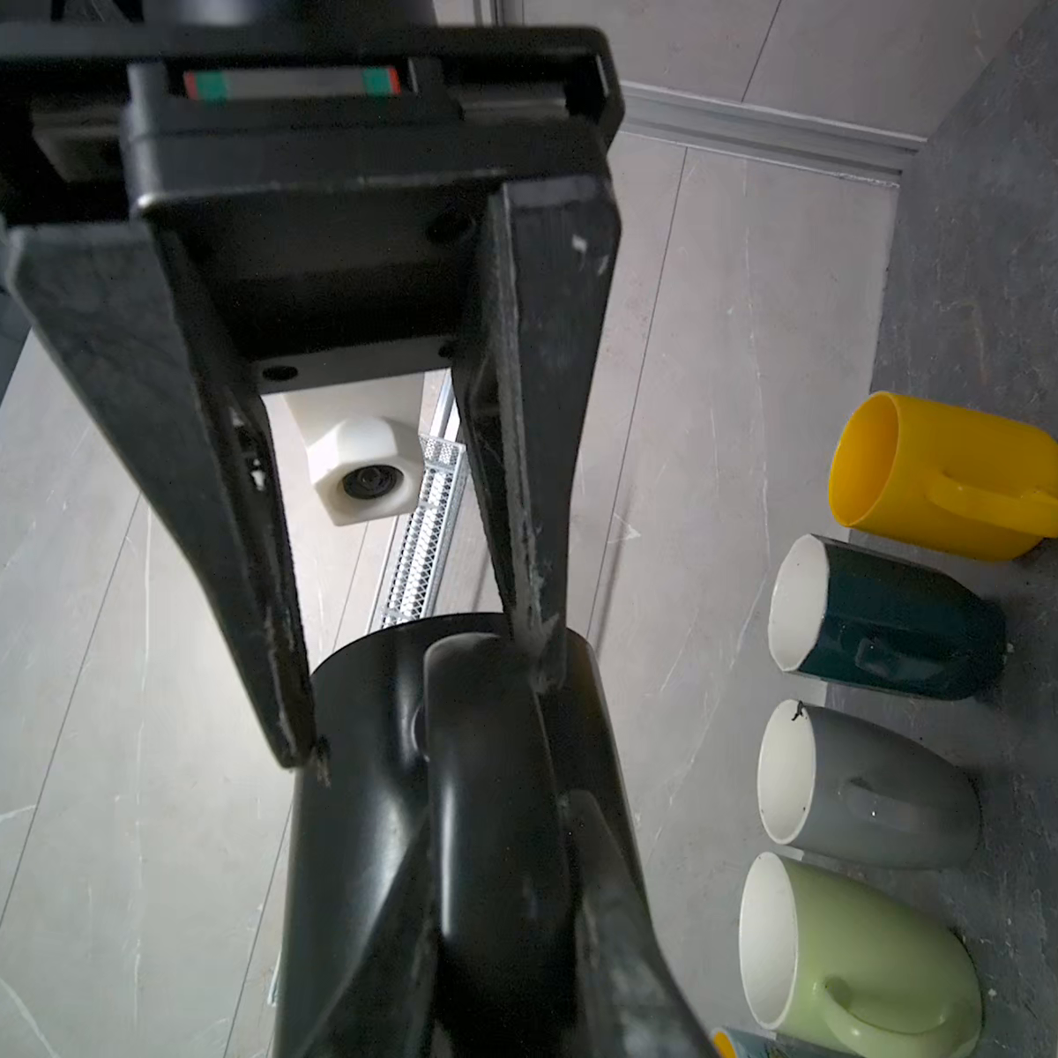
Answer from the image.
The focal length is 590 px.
Estimate the width of the dark mug at (876, 622): is it below 4 inches? True or false? True.
The yellow mug at (947, 479) needs to end up where the handle at (1029, 512) is; how far left/right, up/down and forward/back should it go by the camera's axes? Right by 1.1 inches, down by 0.6 inches, back by 0.6 inches.
